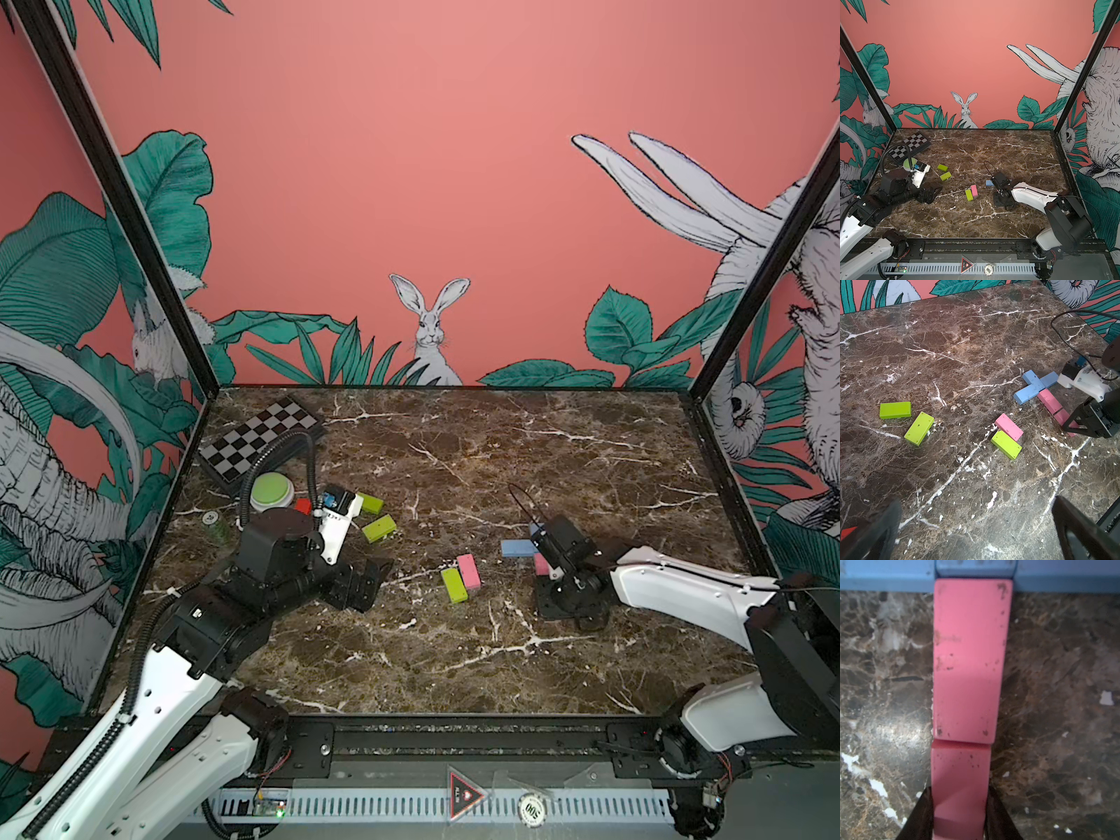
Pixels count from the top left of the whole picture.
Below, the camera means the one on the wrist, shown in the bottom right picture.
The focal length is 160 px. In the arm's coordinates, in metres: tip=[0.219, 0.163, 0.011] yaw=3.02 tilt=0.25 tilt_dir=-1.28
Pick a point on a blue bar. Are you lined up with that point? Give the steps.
Blue bar: pixel (856, 574)
Going straight down, the gripper lands at: (958, 793)
Error right in the image ≈ -0.037 m
Error up in the image ≈ 0.101 m
Image right, in the arm's axes = (cos(yaw), sin(yaw)) = (cos(3.02), sin(3.02)) = (-0.993, 0.121)
Image up, in the arm's axes = (-sin(yaw), cos(yaw)) = (-0.121, -0.993)
Move = error right × image right + error up × image up = -0.037 × (-0.993, 0.121) + 0.101 × (-0.121, -0.993) = (0.025, -0.105) m
New position = tip + move = (0.219, 0.163) + (0.025, -0.105) = (0.244, 0.058) m
Distance to move = √(0.025² + (-0.105)²) = 0.108 m
Lined up (within 0.02 m)? 0.108 ≥ 0.02, so no
